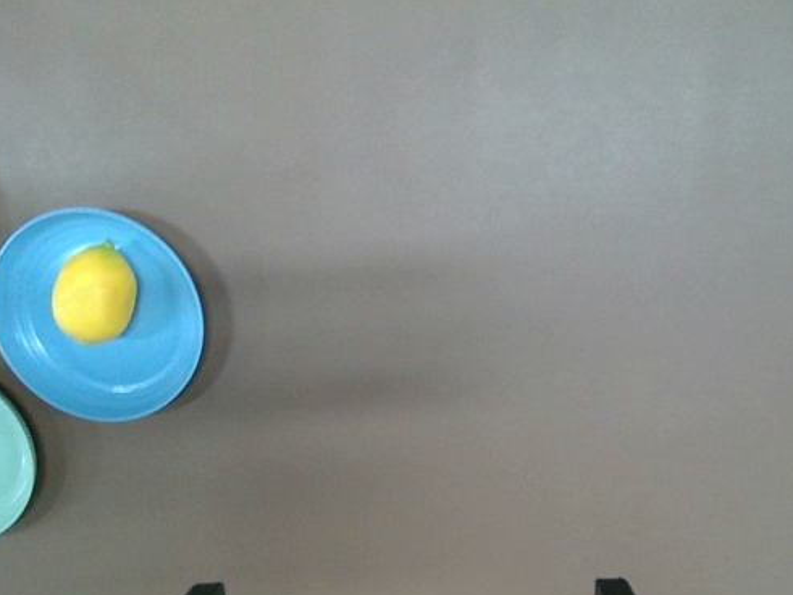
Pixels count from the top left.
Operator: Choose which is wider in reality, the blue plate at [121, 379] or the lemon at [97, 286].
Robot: The blue plate
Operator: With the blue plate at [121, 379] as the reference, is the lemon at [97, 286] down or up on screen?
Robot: Up
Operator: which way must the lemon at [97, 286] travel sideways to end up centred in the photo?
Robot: Right
